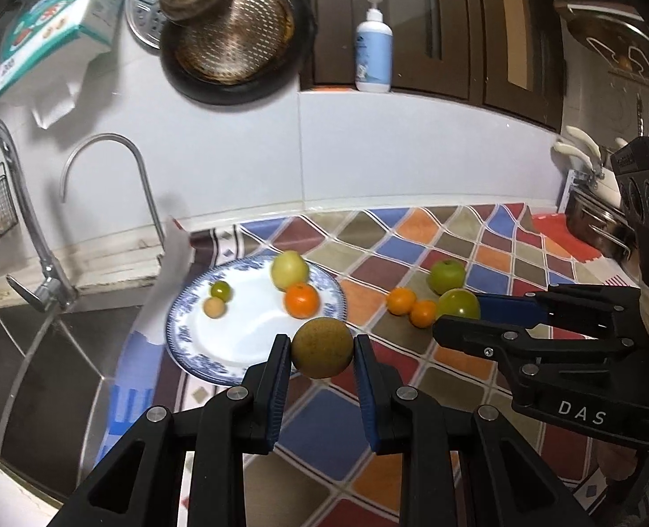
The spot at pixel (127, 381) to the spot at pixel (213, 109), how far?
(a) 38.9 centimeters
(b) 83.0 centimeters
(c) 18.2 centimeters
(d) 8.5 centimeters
(a) 38.9 centimeters
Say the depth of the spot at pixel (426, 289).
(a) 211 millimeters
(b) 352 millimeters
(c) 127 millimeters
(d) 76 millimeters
(b) 352 millimeters
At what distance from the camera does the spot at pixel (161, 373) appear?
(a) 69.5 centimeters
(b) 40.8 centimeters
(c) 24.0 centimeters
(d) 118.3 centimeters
(c) 24.0 centimeters
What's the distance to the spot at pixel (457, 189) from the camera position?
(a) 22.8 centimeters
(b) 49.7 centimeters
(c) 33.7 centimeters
(b) 49.7 centimeters
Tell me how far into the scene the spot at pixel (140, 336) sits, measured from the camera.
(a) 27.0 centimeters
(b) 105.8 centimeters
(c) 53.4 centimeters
(a) 27.0 centimeters
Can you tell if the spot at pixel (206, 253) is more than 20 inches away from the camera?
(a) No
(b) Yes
(a) No
